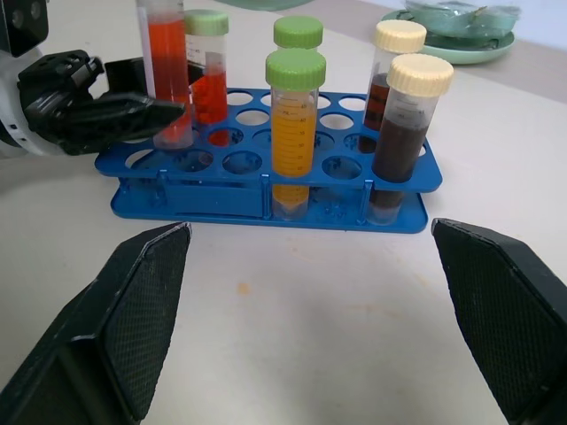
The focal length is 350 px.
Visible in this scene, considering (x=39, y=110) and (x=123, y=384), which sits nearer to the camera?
(x=123, y=384)

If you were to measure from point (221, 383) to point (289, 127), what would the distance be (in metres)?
0.151

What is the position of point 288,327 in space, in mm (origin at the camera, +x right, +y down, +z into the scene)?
(5, 68, 205)

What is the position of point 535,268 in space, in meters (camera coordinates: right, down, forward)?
(0.050, 0.011, 0.067)

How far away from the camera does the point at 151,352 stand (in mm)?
71

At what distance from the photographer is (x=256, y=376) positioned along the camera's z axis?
185 millimetres

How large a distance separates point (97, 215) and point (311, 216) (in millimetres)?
169

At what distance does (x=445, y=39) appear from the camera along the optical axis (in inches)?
19.50

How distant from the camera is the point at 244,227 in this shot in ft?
0.871

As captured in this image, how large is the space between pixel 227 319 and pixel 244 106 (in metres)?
0.187

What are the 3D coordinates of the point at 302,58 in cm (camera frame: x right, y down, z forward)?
(1.3, -8.8, 19.9)

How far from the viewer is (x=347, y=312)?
21.3 centimetres

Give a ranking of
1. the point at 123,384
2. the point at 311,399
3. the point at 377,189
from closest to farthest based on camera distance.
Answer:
the point at 123,384 → the point at 311,399 → the point at 377,189

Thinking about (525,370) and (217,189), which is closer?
(525,370)

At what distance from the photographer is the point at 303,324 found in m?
0.207

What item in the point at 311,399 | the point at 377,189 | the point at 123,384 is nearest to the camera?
the point at 123,384

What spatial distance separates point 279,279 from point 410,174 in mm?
113

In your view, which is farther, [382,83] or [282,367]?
[382,83]

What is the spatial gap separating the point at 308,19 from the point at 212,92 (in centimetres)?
8.9

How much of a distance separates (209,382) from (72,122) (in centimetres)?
17.5

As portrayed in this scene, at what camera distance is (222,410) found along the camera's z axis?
173mm

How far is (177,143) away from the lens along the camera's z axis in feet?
0.828

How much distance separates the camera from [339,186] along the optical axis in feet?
0.768
